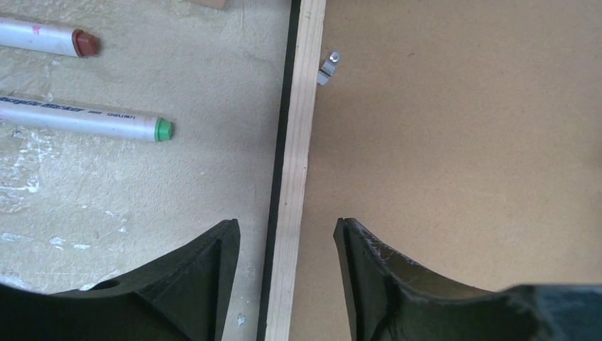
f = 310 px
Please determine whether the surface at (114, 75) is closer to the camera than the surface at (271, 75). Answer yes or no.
Yes
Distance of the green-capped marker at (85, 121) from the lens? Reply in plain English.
I'd estimate 14.7 cm.
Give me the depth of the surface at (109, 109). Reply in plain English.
About 15.8 cm from the camera.
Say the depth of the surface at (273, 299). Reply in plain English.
Estimated at 18.1 cm.
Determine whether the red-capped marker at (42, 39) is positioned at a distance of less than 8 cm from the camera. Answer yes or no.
No
